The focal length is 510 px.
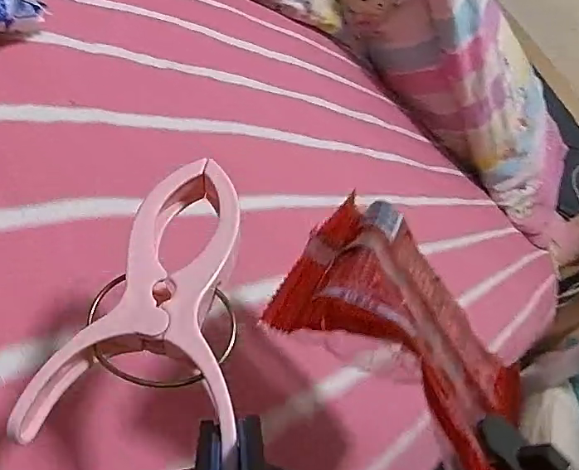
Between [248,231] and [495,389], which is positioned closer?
[495,389]

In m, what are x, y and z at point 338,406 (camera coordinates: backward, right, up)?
(-0.290, 0.030, -0.100)

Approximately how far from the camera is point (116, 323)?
0.122 metres

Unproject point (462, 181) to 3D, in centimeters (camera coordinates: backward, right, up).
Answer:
(-89.6, 31.6, 10.3)

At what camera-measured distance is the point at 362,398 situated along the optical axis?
313 mm

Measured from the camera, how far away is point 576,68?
152.6cm

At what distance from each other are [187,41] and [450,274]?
370 millimetres

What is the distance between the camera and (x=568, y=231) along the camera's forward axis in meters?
1.314

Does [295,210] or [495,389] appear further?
[295,210]

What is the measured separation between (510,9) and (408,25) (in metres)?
1.189

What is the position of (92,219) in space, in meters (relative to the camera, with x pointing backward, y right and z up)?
(-0.235, -0.095, 0.009)

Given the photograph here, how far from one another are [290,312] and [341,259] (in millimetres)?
27

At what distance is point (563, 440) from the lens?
656mm

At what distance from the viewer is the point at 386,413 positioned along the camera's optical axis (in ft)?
1.089

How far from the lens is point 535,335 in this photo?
84.2 centimetres

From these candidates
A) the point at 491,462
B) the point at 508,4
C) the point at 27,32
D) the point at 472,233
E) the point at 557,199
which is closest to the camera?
the point at 491,462

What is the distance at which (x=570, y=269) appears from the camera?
4.734ft

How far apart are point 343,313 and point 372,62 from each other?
766mm

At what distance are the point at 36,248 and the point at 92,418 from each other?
0.255ft

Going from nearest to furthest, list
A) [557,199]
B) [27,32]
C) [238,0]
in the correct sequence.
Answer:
[27,32], [238,0], [557,199]

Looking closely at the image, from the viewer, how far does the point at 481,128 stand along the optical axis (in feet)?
2.827

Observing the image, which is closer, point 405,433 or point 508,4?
point 405,433

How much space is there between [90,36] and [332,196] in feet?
0.782
